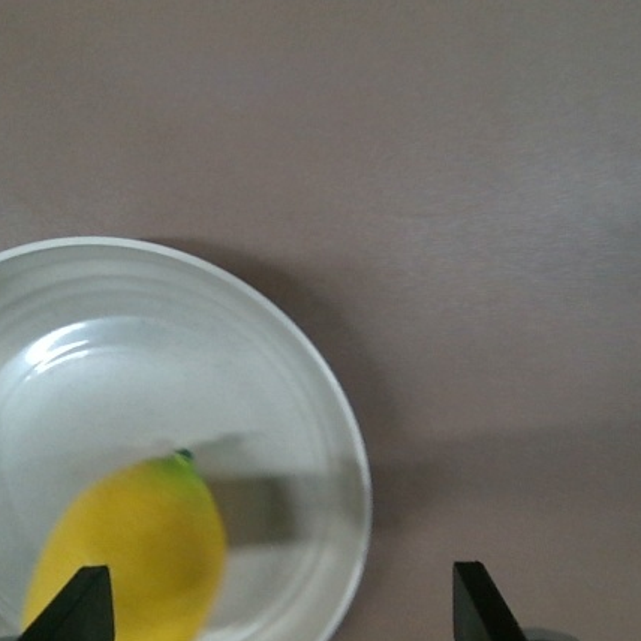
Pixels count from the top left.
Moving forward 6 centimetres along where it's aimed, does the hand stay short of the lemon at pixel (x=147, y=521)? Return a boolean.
false
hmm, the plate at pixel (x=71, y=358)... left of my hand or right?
Left, no doubt.
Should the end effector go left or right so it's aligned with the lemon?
Pretty sure it's left.
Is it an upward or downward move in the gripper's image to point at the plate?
Up, as the camera sees it.
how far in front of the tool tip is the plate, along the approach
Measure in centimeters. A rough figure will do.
About 7 centimetres, forward only.
